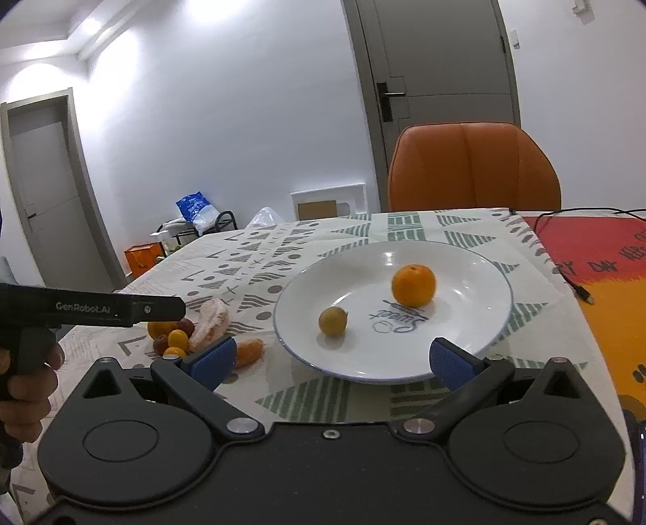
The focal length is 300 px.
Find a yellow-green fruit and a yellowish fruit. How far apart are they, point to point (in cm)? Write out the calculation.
Yellow-green fruit: at (333, 320), depth ≈ 25.7 cm
Yellowish fruit: at (414, 283), depth ≈ 27.5 cm
Difference in the image plane ≈ 8.1 cm
Depth difference = 27.5 - 25.7 = 1.8 cm
Total distance = sqrt(difference in the image plane^2 + depth difference^2) = sqrt(8.1^2 + 1.8^2) = 8.3 cm
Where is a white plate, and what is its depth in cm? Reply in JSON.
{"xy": [386, 339], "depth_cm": 25.0}
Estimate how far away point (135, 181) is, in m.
2.099
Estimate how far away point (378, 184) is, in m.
1.707
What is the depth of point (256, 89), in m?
1.585
